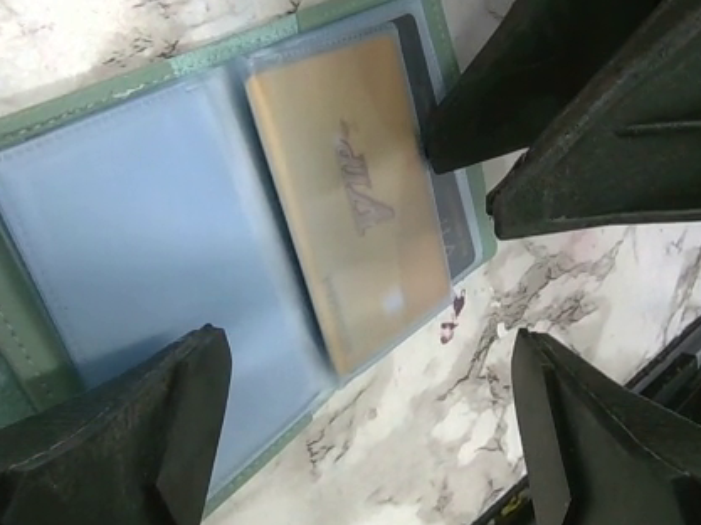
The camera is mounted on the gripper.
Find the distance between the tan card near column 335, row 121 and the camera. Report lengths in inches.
7.1 in

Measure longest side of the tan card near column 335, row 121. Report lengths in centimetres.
8.8 cm

